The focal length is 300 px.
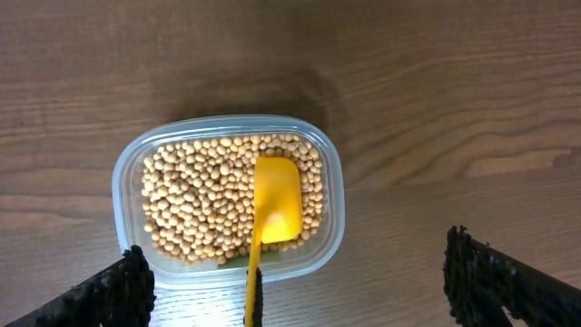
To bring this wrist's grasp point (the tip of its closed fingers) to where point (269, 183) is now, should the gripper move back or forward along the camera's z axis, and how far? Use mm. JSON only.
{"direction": "forward", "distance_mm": 117}

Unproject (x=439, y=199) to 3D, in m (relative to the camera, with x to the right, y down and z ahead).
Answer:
(0.160, 0.039, 0.307)

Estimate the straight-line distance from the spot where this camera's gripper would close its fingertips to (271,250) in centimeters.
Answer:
14.3

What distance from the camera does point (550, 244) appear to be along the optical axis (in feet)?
1.07

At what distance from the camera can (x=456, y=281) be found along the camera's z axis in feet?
0.29

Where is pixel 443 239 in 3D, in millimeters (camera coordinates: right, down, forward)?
(166, 82, 311)

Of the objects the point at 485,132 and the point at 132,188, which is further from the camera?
the point at 485,132

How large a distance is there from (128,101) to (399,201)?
11.02 inches

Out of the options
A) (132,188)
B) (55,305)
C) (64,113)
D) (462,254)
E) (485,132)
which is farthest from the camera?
(485,132)

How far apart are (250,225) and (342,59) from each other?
179 millimetres

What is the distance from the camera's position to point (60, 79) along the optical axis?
25.9cm

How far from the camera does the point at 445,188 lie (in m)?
0.31

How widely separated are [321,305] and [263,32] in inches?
10.90

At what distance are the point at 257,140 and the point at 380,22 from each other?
17.8 cm

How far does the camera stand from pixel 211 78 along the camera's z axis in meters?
0.27

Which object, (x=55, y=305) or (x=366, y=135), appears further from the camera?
(x=366, y=135)

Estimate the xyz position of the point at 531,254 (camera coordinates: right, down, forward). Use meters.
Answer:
(0.271, 0.103, 0.324)

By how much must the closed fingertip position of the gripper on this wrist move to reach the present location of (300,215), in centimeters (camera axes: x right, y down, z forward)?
(0.9, 0.4, 12.0)

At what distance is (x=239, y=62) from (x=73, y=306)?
245 millimetres

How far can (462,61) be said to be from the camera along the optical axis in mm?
299

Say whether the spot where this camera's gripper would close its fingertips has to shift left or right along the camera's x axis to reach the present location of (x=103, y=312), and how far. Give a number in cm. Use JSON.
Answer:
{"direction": "left", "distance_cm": 4.6}

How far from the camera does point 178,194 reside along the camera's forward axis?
8.53 inches

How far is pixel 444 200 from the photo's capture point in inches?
12.12

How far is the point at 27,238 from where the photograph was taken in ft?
0.87

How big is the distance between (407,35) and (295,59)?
115mm

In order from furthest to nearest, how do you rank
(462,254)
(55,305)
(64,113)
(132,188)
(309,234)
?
(64,113)
(309,234)
(132,188)
(462,254)
(55,305)

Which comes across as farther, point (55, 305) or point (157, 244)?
point (157, 244)
